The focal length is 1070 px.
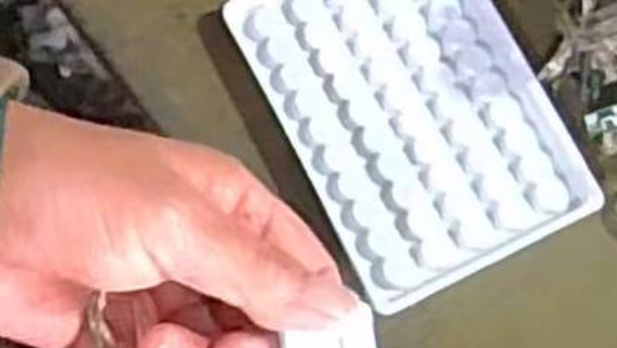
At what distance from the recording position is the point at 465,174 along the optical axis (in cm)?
38.6

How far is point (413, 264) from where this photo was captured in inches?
14.81

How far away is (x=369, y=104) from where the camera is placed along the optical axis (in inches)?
15.43

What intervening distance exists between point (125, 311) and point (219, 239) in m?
0.05

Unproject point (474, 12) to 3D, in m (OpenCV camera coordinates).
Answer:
(0.063, -0.062, 0.404)

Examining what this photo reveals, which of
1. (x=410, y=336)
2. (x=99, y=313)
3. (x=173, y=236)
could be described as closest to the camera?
(x=173, y=236)

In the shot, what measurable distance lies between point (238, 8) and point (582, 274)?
0.16 m

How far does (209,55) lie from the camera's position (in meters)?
0.40

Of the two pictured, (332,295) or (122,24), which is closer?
(332,295)

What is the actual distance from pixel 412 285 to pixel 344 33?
9.8cm

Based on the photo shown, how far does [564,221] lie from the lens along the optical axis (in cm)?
38.1

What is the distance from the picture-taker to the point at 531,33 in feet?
1.37

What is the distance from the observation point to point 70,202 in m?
0.28

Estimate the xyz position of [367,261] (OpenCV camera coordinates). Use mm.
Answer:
(21, 31, 377)

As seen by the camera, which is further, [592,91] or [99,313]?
[592,91]

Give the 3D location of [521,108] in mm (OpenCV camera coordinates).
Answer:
(79, -24, 395)

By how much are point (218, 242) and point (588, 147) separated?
0.17m

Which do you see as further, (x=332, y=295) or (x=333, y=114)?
(x=333, y=114)

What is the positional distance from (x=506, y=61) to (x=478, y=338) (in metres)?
0.10

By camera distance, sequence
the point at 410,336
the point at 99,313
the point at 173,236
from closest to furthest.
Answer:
the point at 173,236 < the point at 99,313 < the point at 410,336

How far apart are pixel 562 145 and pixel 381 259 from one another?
81 millimetres

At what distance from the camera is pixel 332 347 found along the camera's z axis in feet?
1.01

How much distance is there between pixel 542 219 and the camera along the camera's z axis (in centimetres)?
38.2
